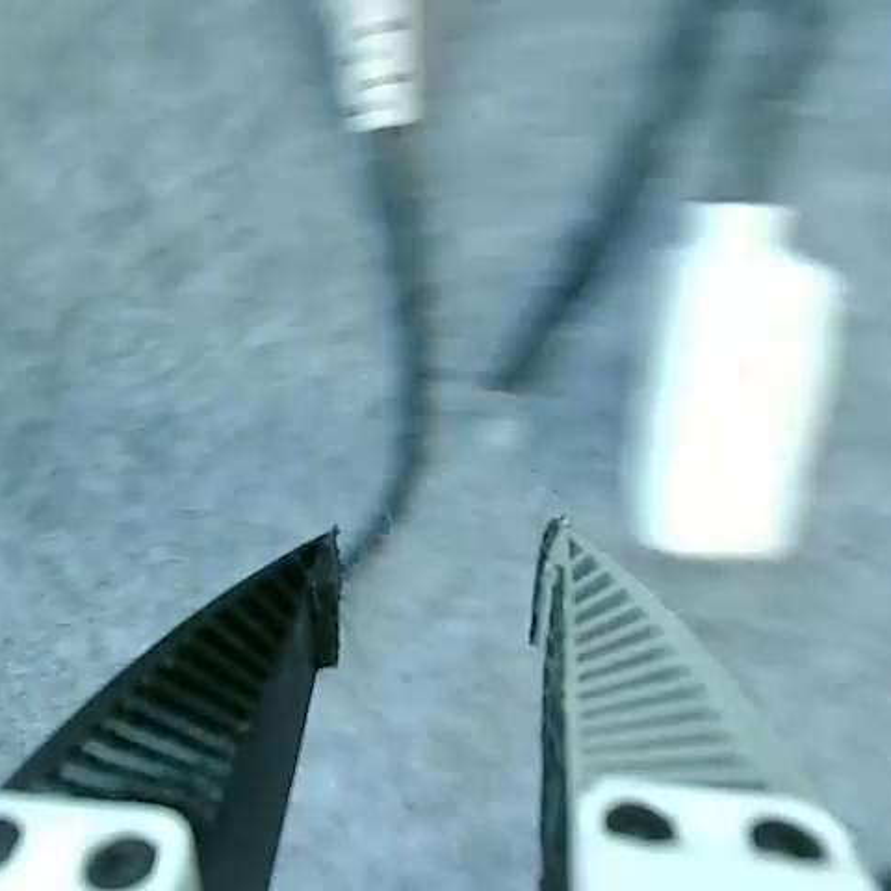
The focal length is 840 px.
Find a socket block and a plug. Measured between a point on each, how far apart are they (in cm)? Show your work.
Socket block: at (728, 381), depth ≈ 15.1 cm
Plug: at (372, 56), depth ≈ 14.0 cm
Difference across the image ≈ 8.3 cm
Depth difference = 15.1 − 14.0 = 1.1 cm
Total distance = √(difference across the image² + depth difference²) = √(8.3² + 1.1²) = 8.4 cm
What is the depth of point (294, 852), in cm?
21.3
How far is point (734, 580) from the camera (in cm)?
17.3
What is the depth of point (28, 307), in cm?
16.4
